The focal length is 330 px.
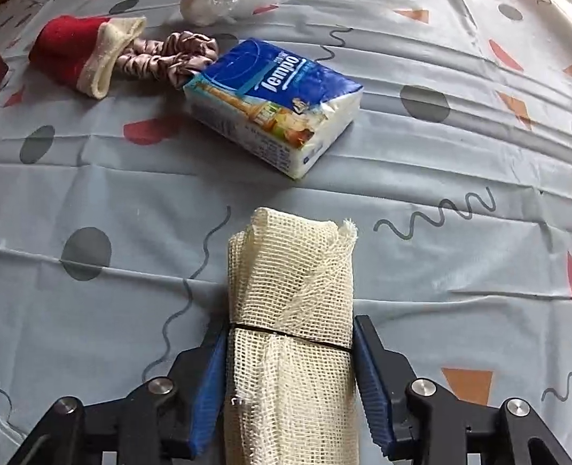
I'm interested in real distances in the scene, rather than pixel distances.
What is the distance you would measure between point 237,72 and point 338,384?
0.139 m

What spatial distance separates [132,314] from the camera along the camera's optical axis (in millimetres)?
122

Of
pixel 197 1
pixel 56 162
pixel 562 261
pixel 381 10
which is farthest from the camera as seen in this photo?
pixel 381 10

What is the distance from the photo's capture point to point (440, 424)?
0.196ft

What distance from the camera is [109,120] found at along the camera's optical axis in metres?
0.165

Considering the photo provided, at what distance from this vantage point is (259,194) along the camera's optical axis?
5.68 inches

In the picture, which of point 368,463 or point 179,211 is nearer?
point 368,463

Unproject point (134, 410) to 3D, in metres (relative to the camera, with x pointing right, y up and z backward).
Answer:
(-0.037, -0.043, -0.065)

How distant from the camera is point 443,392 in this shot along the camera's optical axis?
7.2cm

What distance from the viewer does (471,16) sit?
20.8cm

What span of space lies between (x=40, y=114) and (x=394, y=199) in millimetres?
234

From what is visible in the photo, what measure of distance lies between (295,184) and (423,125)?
0.080 metres

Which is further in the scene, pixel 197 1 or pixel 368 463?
pixel 197 1

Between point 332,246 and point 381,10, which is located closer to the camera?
point 332,246

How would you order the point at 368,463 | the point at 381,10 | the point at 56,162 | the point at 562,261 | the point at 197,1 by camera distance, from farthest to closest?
the point at 381,10 → the point at 197,1 → the point at 56,162 → the point at 562,261 → the point at 368,463

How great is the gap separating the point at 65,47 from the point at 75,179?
112mm

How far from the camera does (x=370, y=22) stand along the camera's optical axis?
19.8 cm

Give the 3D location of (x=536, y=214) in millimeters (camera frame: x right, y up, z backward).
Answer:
(133, 10, -137)

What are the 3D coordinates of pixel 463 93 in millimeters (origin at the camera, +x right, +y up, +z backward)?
(110, 87, -170)

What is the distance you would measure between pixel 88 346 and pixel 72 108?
5.99 inches

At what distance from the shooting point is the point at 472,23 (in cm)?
20.4

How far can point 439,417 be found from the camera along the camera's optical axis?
0.062m

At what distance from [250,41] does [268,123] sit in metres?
0.062
